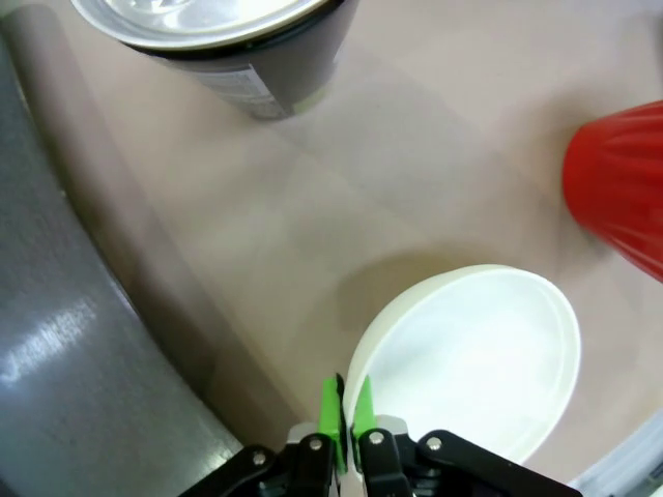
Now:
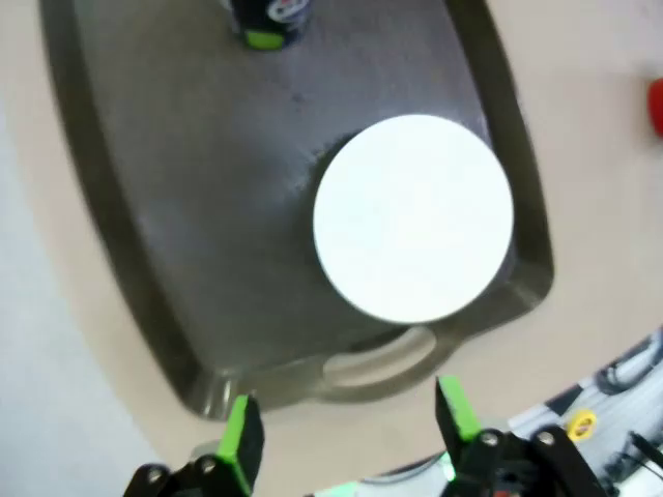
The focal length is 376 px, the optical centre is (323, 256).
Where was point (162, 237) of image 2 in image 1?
out of view
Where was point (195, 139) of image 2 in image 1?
out of view
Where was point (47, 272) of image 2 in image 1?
out of view
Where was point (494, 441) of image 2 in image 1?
on the gripper
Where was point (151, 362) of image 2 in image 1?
out of view
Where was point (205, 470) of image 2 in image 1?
on the gripper
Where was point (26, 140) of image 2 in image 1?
out of view
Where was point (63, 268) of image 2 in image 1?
out of view
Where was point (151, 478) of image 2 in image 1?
on the gripper
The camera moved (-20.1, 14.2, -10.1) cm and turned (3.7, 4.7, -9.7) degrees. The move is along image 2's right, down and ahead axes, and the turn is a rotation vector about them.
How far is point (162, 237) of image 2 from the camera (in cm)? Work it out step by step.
In image 1: out of view, so can't triangulate
Estimated depth ≈ 21.7 cm
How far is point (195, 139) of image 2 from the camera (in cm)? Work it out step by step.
In image 1: out of view, so can't triangulate
Estimated depth ≈ 20.6 cm
